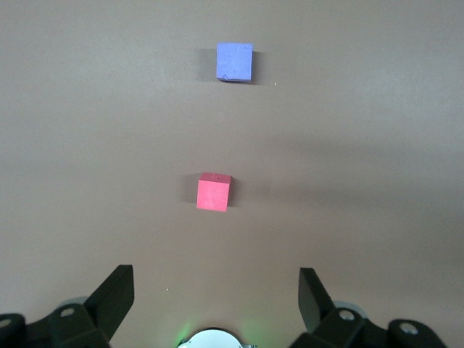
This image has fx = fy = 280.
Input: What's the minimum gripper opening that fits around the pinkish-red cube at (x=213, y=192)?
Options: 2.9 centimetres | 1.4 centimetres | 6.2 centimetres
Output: 6.2 centimetres
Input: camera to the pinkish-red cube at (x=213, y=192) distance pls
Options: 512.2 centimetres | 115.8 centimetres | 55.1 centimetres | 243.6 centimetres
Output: 55.1 centimetres
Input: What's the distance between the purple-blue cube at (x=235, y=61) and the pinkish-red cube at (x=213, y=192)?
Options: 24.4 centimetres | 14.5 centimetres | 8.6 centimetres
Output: 24.4 centimetres
